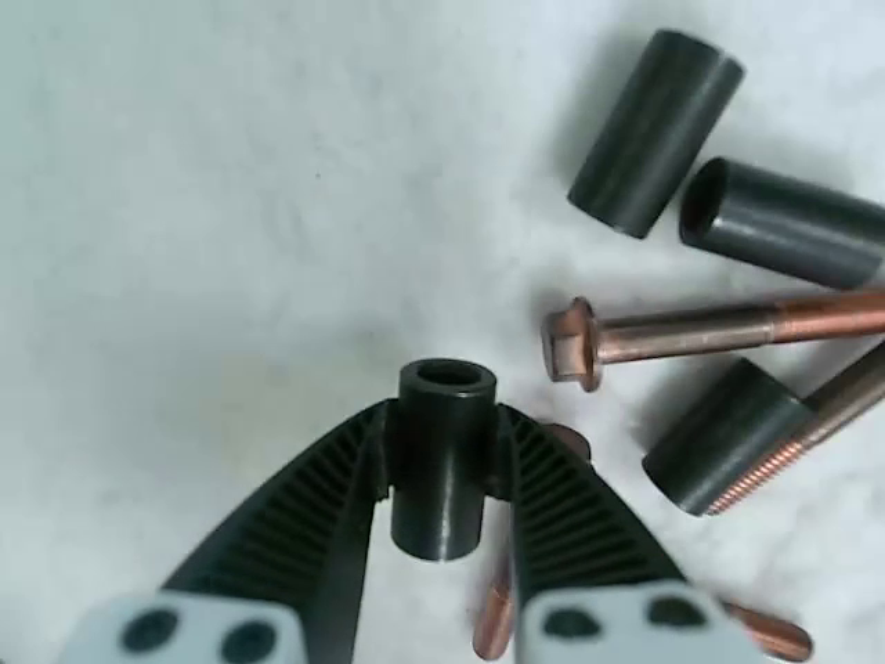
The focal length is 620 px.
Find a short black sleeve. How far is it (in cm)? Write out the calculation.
Location: (443, 469)
Edges: (428, 559), (452, 360)
Size in the image = √((452 - 428)² + (559 - 360)²) = 200 px
Actual size ≈ 4.1 cm
Depth = focal length · actual size / size in the image = 620 · 4.1 / 200 = 12.7 cm
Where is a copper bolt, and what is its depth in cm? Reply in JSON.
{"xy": [692, 332], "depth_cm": 13.2}
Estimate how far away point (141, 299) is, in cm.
14.6
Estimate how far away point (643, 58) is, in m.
0.114
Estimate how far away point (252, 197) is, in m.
0.136
